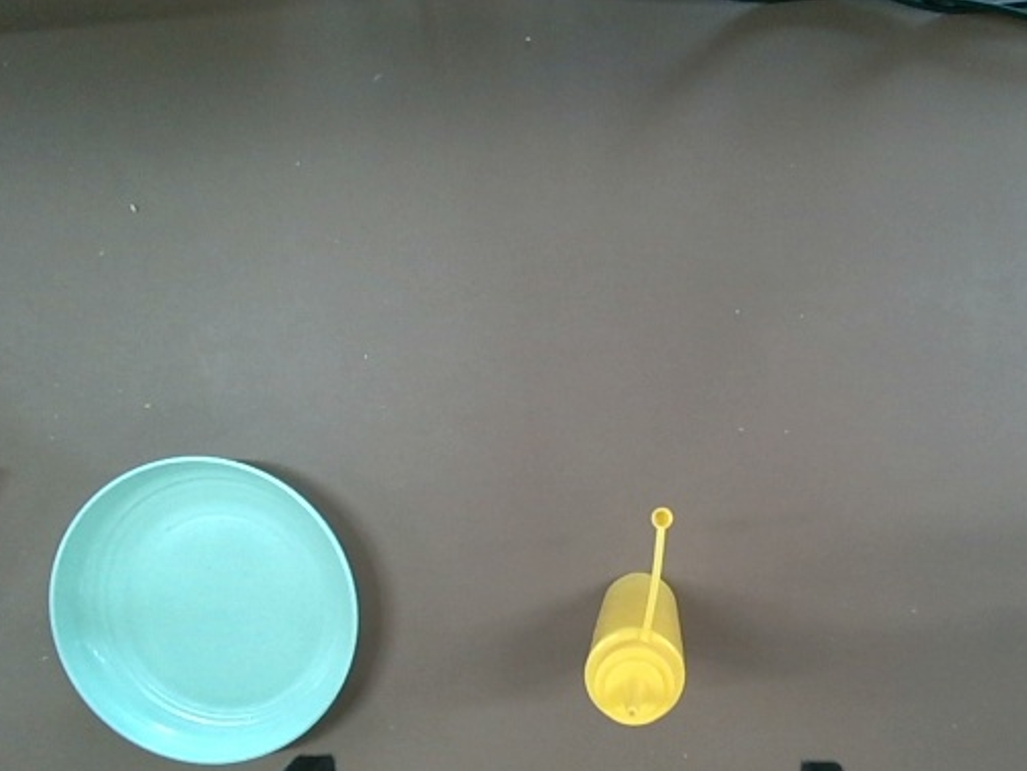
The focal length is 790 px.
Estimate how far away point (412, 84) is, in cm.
48.8
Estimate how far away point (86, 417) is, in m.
0.51
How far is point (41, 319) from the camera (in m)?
0.51
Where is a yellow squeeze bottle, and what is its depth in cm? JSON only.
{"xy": [636, 651], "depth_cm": 36.6}
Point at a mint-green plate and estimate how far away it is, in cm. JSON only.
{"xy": [202, 588], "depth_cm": 51.5}
